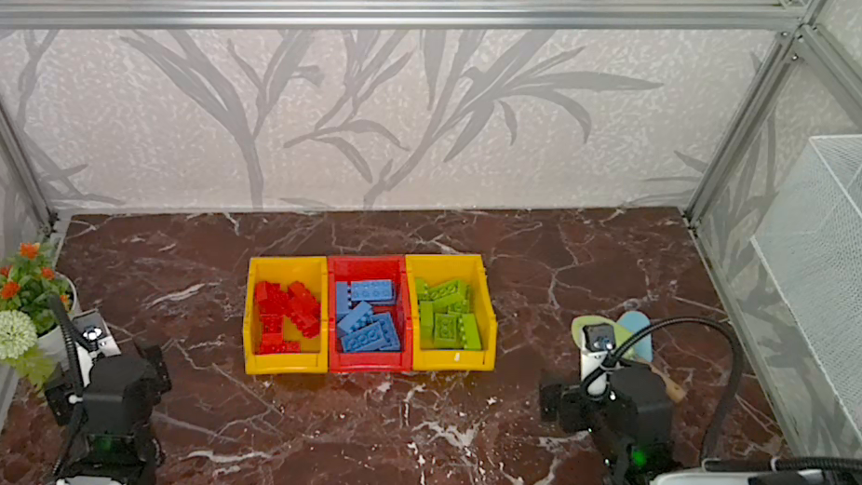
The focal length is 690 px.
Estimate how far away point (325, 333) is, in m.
0.98
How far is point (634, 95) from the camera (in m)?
1.10
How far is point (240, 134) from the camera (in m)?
1.14
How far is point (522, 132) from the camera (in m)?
1.15
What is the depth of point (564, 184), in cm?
123.9
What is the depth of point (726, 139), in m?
1.14
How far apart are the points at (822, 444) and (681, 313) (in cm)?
25.8
